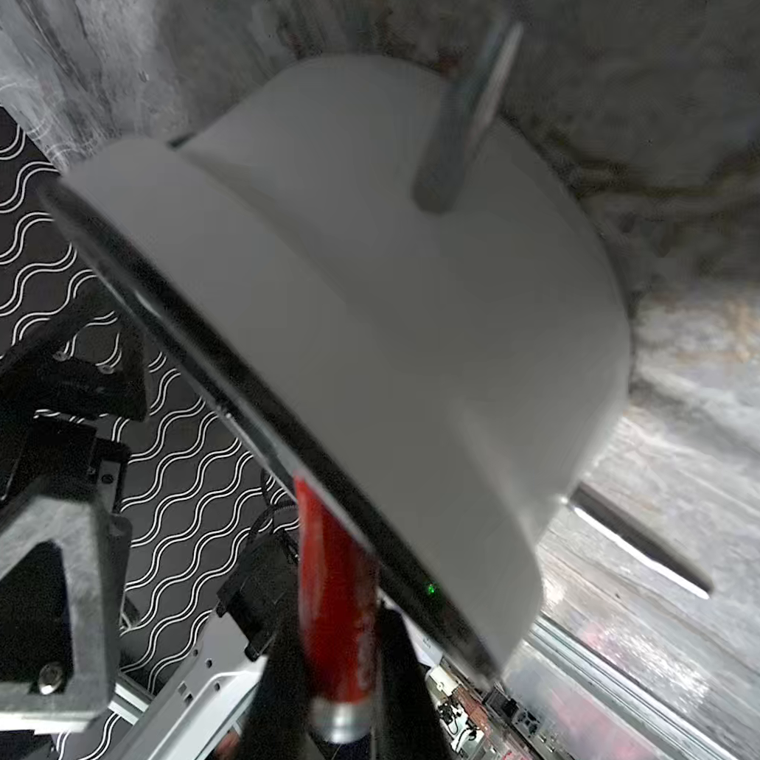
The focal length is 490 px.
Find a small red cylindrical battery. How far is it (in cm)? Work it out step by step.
Position in the image: (327, 653)
Endpoints: (298, 611), (375, 609)
Size in pixels = sqrt((375 - 298)^2 + (611 - 609)^2) = 77 px
Actual size ≈ 1.2 cm
Depth = focal length * actual size / size in pixels = 490 * 1.2 / 77 = 7.6 cm
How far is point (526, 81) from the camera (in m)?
0.067
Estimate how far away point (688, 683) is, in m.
0.180
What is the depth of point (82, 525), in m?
0.144
